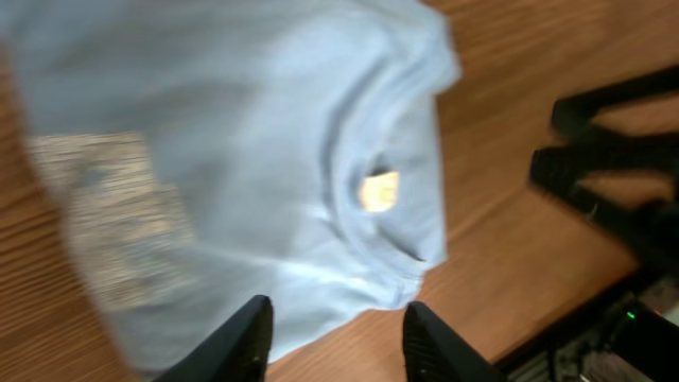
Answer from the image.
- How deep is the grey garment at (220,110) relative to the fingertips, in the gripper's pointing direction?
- Ignoring sideways offset, the grey garment at (220,110) is ahead of the fingertips along the tool axis by 0.09 meters.
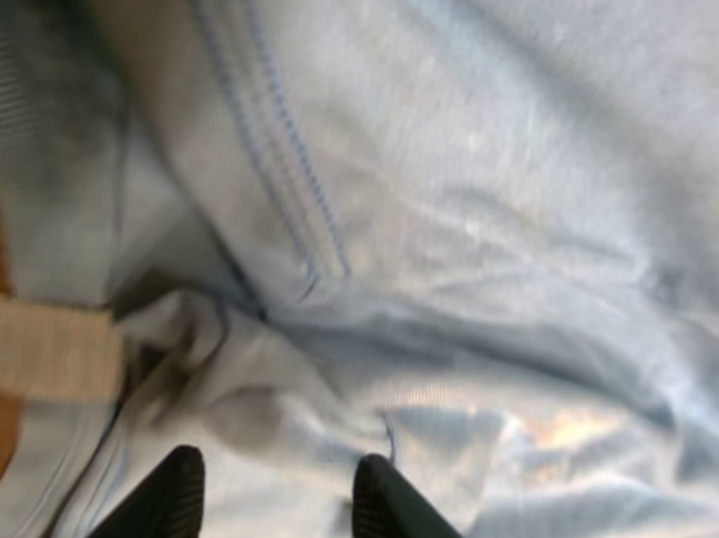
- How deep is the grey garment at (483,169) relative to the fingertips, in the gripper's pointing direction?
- Ignoring sideways offset, the grey garment at (483,169) is ahead of the fingertips along the tool axis by 0.05 meters.
